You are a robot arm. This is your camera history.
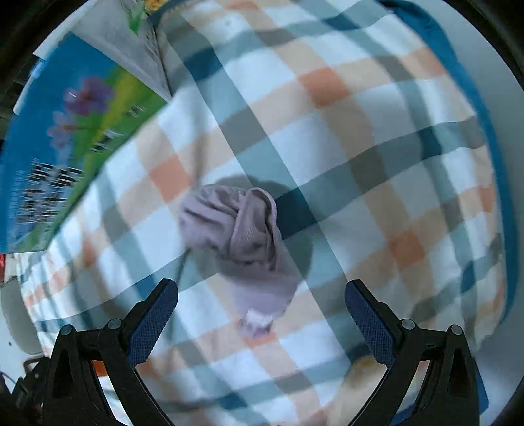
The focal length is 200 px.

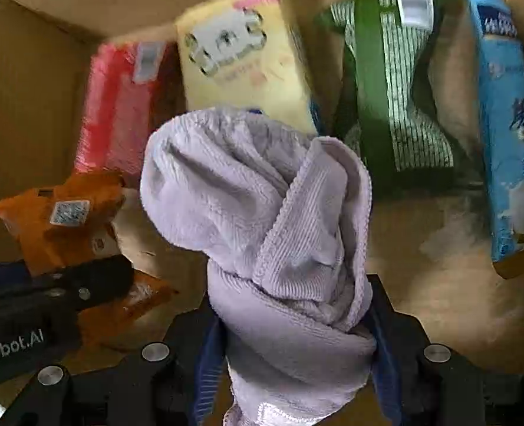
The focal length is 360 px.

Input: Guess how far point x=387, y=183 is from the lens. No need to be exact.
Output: It's 155 mm away.
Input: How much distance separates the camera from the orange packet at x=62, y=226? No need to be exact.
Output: The depth is 151 mm.
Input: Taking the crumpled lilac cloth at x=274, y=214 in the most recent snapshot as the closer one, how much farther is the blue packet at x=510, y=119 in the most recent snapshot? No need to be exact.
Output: Roughly 43 mm.
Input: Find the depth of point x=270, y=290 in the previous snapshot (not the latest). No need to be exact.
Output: Point x=270, y=290 in the previous snapshot (not the latest) sits about 129 mm away.
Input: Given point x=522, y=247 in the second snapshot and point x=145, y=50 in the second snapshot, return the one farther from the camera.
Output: Point x=145, y=50 in the second snapshot, I'd say.
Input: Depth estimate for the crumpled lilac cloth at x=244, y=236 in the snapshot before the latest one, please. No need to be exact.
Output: Depth: 131 mm.
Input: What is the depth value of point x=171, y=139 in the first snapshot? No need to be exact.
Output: 150 mm, roughly.
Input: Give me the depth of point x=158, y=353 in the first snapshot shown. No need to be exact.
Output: Depth: 160 mm.
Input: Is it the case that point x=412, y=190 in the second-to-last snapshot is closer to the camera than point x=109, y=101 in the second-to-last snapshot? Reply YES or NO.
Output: NO
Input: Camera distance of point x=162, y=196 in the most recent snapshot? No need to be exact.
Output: About 97 mm.
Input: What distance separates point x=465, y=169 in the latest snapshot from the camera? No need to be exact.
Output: The camera is 143 mm from point x=465, y=169 in the latest snapshot.
